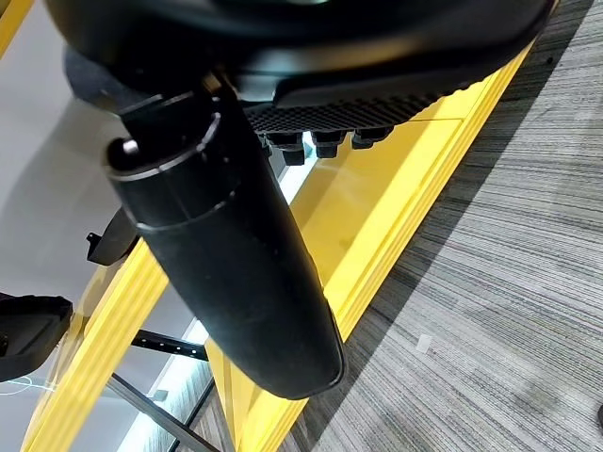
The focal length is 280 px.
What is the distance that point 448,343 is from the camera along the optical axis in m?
0.611

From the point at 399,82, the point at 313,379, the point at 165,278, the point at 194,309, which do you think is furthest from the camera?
the point at 165,278

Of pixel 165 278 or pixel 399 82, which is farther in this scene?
pixel 165 278

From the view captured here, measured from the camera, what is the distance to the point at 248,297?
2.86 inches

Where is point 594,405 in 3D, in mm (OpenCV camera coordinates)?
(450, 266, 420)

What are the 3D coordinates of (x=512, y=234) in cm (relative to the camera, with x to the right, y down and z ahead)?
(46.0, 0.6, 61.8)

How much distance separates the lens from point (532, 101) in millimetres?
715

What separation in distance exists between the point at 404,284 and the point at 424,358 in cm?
18.3

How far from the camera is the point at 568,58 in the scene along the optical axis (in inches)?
27.22

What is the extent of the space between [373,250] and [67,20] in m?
0.555

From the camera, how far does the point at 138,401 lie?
60.3 cm

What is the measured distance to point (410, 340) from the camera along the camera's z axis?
0.671 m

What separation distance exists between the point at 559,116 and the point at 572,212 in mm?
254

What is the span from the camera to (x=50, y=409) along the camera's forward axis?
380mm

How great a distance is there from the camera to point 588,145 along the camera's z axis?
1.921ft

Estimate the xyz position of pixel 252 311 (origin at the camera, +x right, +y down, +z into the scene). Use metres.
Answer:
(-0.013, 0.021, 0.075)

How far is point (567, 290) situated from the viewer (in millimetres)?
508

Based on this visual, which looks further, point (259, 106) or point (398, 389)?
point (398, 389)

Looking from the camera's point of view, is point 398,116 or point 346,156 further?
point 346,156

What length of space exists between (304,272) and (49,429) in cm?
53.3

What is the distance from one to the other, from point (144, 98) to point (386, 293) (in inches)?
31.05

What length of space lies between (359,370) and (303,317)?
738 mm

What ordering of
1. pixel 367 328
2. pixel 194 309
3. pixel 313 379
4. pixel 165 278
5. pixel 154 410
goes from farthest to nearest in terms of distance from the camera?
pixel 367 328 > pixel 154 410 > pixel 165 278 > pixel 313 379 > pixel 194 309
